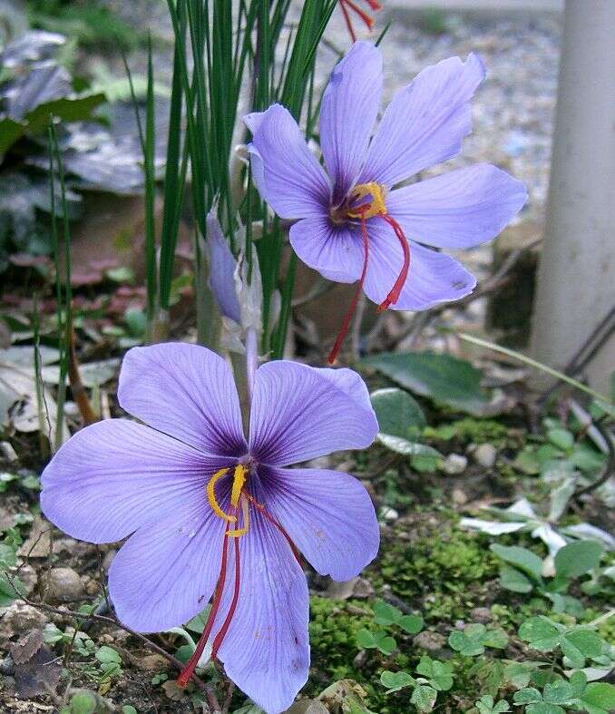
Say the depth of the red saffron thread at [209, 623]. I need it in cm. Leave out the unit.
22.3

Please tell me the depth of the purple crocus flower at [369, 177] as seen from the camera. I need it in cm. Leave out the unit.
25.9

What's the distance to the crocus petal at [121, 479] from the camera position in cm? Leave out the unit.
22.8

